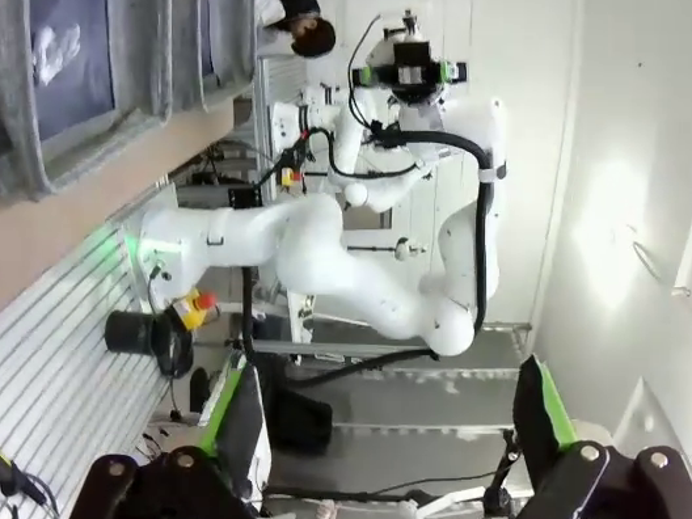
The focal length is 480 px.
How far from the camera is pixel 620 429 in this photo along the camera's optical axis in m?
2.418

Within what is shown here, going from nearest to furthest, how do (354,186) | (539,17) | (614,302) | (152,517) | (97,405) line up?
1. (152,517)
2. (97,405)
3. (354,186)
4. (614,302)
5. (539,17)

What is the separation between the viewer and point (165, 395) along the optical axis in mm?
1025

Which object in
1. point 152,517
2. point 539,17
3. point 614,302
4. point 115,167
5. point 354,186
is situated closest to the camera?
point 152,517

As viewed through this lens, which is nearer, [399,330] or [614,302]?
[399,330]

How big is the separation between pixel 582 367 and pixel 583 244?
89.6 cm

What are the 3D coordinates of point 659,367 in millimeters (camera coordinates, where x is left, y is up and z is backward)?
(-1642, -576, -2068)

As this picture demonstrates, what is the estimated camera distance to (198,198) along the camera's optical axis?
2125 millimetres

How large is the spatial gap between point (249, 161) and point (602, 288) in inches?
92.33

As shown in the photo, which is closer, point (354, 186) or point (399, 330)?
point (399, 330)

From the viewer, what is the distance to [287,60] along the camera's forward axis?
218.8 centimetres

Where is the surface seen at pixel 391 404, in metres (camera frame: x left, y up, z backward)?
(-0.357, -1.159, -3.670)

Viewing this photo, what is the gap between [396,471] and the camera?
312.4 cm

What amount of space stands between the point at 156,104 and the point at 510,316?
4143 millimetres

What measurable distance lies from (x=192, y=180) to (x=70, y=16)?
208.3 centimetres

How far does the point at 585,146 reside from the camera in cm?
311.8

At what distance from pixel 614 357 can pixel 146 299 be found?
2.744 m

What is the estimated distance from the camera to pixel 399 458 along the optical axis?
3.225 m

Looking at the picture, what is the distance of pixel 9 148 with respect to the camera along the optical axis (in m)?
0.313

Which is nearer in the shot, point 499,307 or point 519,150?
point 519,150

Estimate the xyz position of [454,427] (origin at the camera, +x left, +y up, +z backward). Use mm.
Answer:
(-824, -1297, -3432)

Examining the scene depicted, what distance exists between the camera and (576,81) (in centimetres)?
321.3

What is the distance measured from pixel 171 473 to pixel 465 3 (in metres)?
3.723
